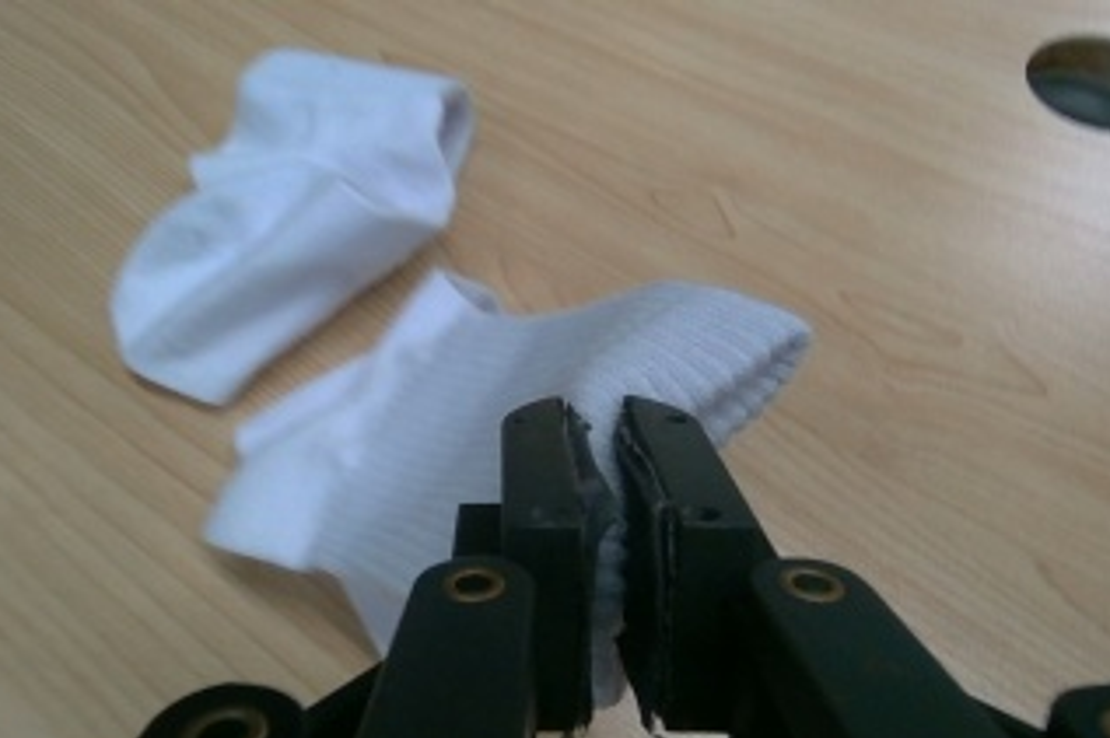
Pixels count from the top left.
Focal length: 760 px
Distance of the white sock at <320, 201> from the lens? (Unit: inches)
I'd estimate 8.6 inches.

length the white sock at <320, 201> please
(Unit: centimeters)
I'd put the white sock at <320, 201> at 12.4 centimeters.

